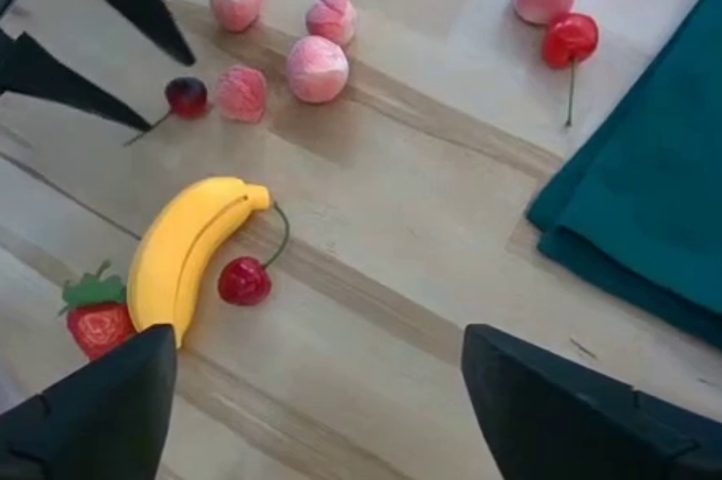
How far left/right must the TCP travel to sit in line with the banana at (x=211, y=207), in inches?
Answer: 1.8 in left.
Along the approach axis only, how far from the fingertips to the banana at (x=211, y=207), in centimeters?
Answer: 15.6 cm.
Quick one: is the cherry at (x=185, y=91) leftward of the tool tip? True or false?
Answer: True.
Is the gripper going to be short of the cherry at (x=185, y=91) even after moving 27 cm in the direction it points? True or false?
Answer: False.
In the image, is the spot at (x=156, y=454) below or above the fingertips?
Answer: Below.
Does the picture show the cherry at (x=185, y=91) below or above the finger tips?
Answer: Above.
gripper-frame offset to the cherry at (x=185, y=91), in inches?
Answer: 2.6 in left; 1.5 in up; 8.1 in forward.
